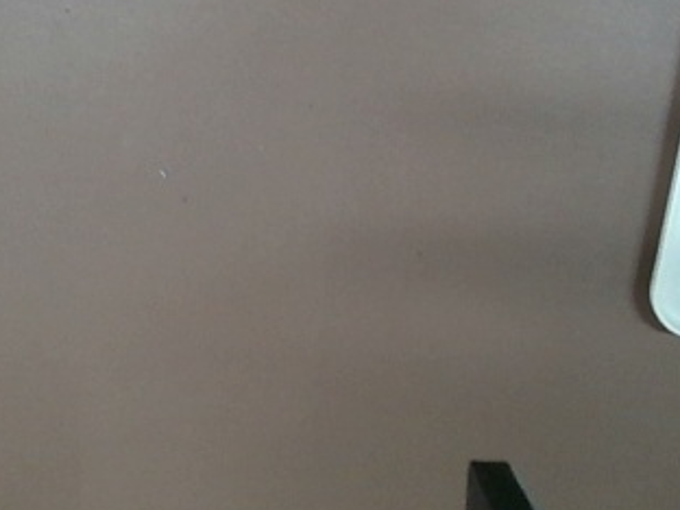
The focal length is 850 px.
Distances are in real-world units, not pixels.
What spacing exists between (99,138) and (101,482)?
0.254 m

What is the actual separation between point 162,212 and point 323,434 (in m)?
0.199

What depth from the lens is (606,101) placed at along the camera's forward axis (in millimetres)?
578

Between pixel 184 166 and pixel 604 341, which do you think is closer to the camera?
pixel 184 166

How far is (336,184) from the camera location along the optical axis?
579mm

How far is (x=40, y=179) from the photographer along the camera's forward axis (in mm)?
563

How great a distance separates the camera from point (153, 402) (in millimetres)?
610

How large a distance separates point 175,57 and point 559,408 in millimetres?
369

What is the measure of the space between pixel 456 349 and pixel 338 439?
0.107 m

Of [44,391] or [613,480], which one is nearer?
[44,391]

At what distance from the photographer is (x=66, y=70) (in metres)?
0.546

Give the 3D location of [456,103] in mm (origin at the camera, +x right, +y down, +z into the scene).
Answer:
(78, -103, 571)

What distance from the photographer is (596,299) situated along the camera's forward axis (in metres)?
0.613

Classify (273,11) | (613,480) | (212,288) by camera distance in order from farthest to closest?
(613,480) → (212,288) → (273,11)

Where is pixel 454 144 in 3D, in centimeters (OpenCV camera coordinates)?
(7.7, -7.5, 57.8)

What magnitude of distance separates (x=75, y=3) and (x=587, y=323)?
417mm

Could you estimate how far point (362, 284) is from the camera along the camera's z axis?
0.599 metres

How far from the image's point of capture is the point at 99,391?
0.605 metres

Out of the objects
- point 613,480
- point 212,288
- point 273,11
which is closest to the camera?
point 273,11

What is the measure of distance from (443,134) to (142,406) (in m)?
0.287

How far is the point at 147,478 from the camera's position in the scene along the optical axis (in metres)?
0.624

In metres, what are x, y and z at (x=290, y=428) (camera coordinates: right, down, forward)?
(-0.037, 0.124, 0.622)

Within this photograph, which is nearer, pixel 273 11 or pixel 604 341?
pixel 273 11
